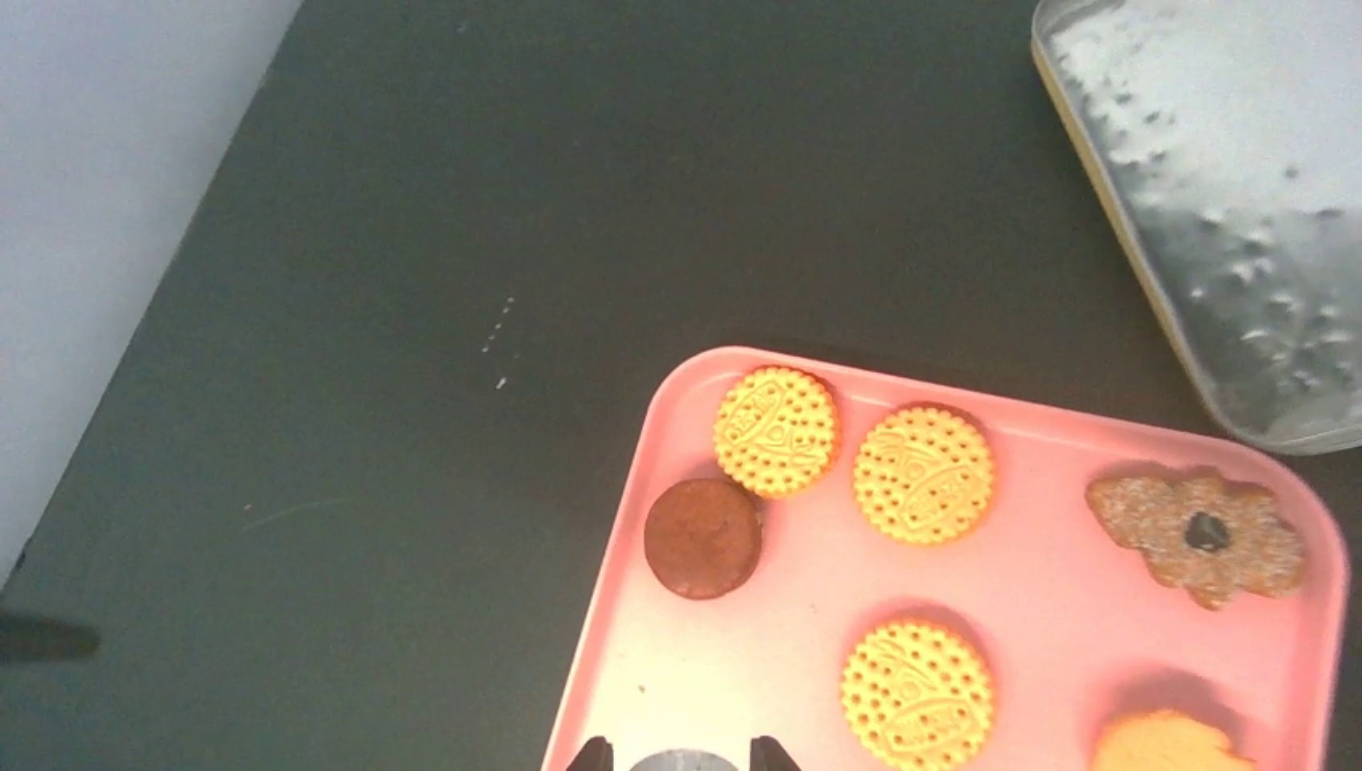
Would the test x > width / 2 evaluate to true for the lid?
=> Yes.
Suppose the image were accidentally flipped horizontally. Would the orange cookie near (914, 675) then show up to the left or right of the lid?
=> Right.
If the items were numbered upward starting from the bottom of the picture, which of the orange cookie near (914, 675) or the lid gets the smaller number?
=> The orange cookie.
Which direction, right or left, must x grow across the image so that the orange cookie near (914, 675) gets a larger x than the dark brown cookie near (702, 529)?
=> Right.
